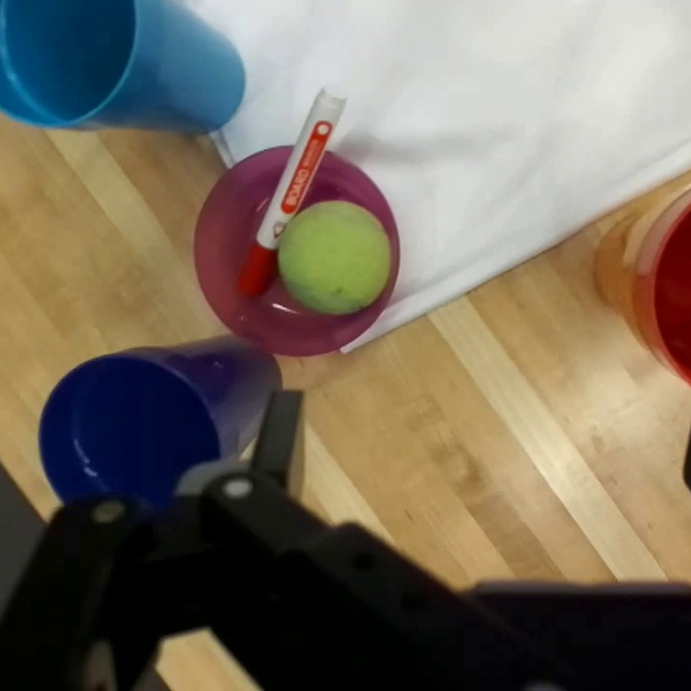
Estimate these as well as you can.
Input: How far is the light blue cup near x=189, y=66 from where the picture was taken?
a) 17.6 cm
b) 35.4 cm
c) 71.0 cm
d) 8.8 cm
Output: b) 35.4 cm
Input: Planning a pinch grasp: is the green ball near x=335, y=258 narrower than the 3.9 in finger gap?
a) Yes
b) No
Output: a) Yes
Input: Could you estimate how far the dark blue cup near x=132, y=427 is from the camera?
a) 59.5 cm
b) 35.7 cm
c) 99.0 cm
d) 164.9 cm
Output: b) 35.7 cm
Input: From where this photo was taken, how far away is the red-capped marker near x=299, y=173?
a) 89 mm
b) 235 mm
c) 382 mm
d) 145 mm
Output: c) 382 mm
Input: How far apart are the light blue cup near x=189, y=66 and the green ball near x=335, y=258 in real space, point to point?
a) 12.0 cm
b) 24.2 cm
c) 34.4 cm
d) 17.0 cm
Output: a) 12.0 cm
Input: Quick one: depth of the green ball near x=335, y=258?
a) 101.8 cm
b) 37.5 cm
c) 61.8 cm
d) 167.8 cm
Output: b) 37.5 cm
